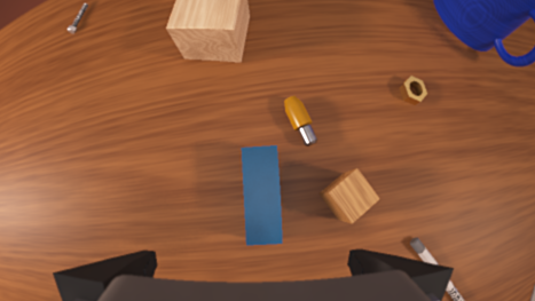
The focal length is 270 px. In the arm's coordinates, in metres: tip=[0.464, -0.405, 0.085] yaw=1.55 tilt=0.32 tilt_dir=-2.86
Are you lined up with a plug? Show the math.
Plug: pixel (300, 120)
Where the gripper would land: (259, 239)
Gap right in the picture ≈ 0.028 m
Gap up in the picture ≈ 0.081 m
Picture right, in the arm's axes = (cos(yaw), sin(yaw)) = (cos(1.55), sin(1.55)) = (0.021, 1.000)
Picture up, in the arm's axes = (-sin(yaw), cos(yaw)) = (-1.000, 0.021)
Move = gap right × picture right + gap up × picture up = 0.028 × (0.021, 1.000) + 0.081 × (-1.000, 0.021) = (-0.080, 0.030) m
Goal = tip + move = (0.464, -0.405) + (-0.080, 0.030) = (0.384, -0.375) m
Distance to move = √((-0.080)² + 0.030²) = 0.085 m
Lined up (within 0.02 m)? 0.085 ≥ 0.02, so no
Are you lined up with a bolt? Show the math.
Bolt: pixel (76, 23)
Where the gripper would land: (259, 239)
Gap right in the picture ≈ -0.189 m
Gap up in the picture ≈ 0.205 m
Picture right, in the arm's axes = (cos(yaw), sin(yaw)) = (cos(1.55), sin(1.55)) = (0.021, 1.000)
Picture up, in the arm's axes = (-sin(yaw), cos(yaw)) = (-1.000, 0.021)
Move = gap right × picture right + gap up × picture up = -0.189 × (0.021, 1.000) + 0.205 × (-1.000, 0.021) = (-0.209, -0.185) m
Goal = tip + move = (0.464, -0.405) + (-0.209, -0.185) = (0.255, -0.590) m
Distance to move = √((-0.209)² + (-0.185)²) = 0.279 m
Lined up (within 0.02 m)? 0.279 ≥ 0.02, so no
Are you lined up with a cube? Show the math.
Cube: pixel (211, 20)
Where the gripper would land: (259, 239)
Gap right in the picture ≈ -0.028 m
Gap up in the picture ≈ 0.141 m
Picture right, in the arm's axes = (cos(yaw), sin(yaw)) = (cos(1.55), sin(1.55)) = (0.021, 1.000)
Picture up, in the arm's axes = (-sin(yaw), cos(yaw)) = (-1.000, 0.021)
Move = gap right × picture right + gap up × picture up = -0.028 × (0.021, 1.000) + 0.141 × (-1.000, 0.021) = (-0.142, -0.025) m
Goal = tip + move = (0.464, -0.405) + (-0.142, -0.025) = (0.322, -0.430) m
Distance to move = √((-0.142)² + (-0.025)²) = 0.144 m
Lined up (within 0.02 m)? 0.144 ≥ 0.02, so no
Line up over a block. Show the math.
Block: pixel (261, 195)
Where the gripper would land: (259, 239)
Gap right in the picture ≈ 0.001 m
Gap up in the picture ≈ 0.031 m
Picture right, in the arm's axes = (cos(yaw), sin(yaw)) = (cos(1.55), sin(1.55)) = (0.021, 1.000)
Picture up, in the arm's axes = (-sin(yaw), cos(yaw)) = (-1.000, 0.021)
Move = gap right × picture right + gap up × picture up = 0.001 × (0.021, 1.000) + 0.031 × (-1.000, 0.021) = (-0.031, 0.002) m
Goal = tip + move = (0.464, -0.405) + (-0.031, 0.002) = (0.433, -0.403) m
Distance to move = √((-0.031)² + 0.002²) = 0.031 m
Lined up before the move (within 0.02 m)? 0.031 ≥ 0.02, so no
